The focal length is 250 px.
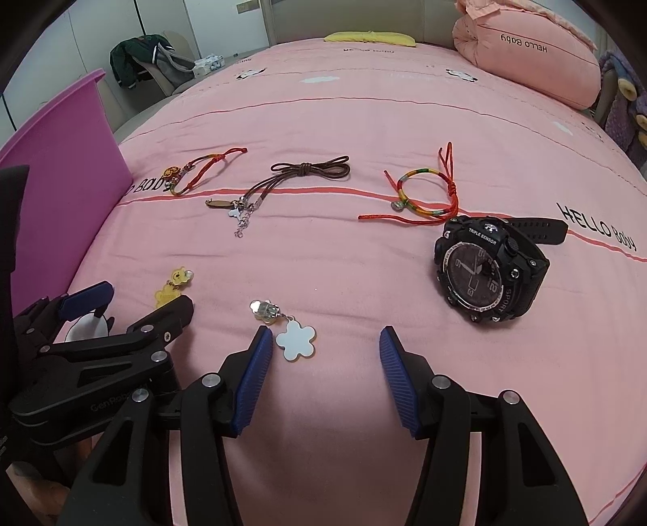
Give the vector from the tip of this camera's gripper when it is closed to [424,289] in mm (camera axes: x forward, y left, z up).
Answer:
(2, -54, 29)

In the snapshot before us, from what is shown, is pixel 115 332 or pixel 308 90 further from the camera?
pixel 308 90

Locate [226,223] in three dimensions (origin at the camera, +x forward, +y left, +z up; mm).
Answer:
(172, 74, 39)

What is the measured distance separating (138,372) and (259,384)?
0.05 meters

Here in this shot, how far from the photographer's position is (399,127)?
237 mm

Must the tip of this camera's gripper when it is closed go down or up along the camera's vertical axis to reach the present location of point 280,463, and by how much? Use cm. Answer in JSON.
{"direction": "down", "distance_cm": 4.9}

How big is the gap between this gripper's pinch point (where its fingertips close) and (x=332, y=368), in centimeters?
1.9

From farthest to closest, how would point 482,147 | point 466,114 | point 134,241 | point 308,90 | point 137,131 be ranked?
1. point 137,131
2. point 308,90
3. point 466,114
4. point 482,147
5. point 134,241

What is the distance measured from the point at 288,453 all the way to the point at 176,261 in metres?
0.14

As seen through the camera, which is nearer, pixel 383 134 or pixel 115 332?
pixel 115 332

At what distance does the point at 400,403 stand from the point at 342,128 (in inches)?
10.44

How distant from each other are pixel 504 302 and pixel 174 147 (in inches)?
16.08

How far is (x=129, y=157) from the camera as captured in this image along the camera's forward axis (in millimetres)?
315

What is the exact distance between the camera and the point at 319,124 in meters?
0.25

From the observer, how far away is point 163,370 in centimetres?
7.4

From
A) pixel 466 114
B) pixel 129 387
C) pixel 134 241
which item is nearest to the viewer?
pixel 129 387

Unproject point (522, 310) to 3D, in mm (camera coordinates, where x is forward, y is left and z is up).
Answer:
(98, -102, -18)

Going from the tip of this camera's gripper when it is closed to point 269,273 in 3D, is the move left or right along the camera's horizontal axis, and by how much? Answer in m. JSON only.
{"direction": "left", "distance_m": 0.034}

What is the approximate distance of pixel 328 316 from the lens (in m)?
0.13

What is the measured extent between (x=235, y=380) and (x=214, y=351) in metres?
0.05

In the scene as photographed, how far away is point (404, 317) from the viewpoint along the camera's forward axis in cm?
12.3

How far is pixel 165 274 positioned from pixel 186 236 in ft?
0.12

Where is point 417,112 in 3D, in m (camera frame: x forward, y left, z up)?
(0.263, -0.123, 0.219)

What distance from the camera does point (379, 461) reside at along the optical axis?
0.09 metres

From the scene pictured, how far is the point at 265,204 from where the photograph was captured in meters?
0.18

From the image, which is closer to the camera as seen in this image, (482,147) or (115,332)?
(115,332)

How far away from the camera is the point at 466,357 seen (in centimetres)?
10.7
